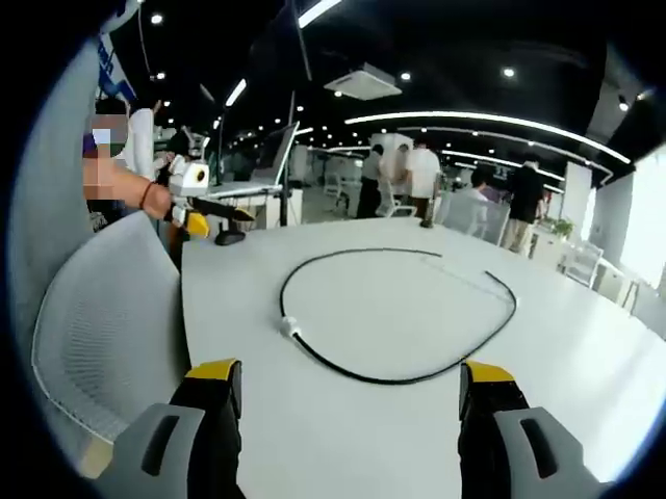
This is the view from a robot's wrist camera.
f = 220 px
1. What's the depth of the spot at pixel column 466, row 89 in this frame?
Approximately 2199 millimeters.
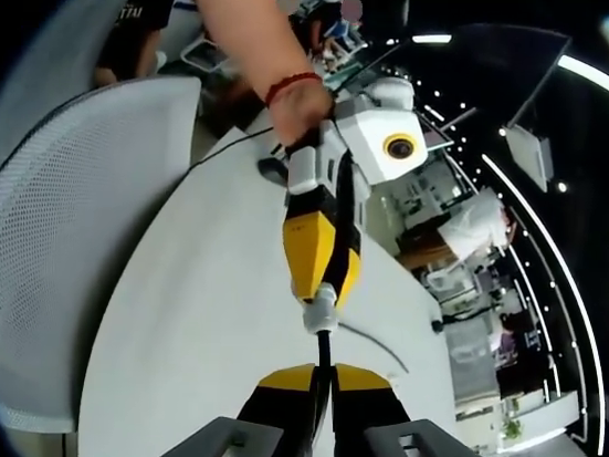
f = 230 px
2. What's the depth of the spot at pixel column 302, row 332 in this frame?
Approximately 362 millimeters.
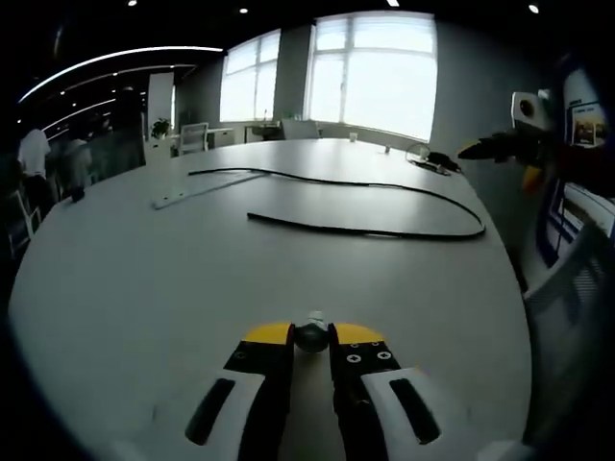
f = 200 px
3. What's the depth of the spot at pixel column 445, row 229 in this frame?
Approximately 313 millimeters.
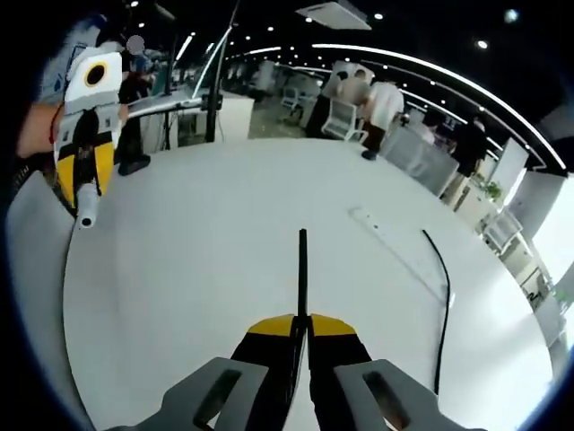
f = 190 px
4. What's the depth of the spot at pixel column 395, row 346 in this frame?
Approximately 189 millimeters.
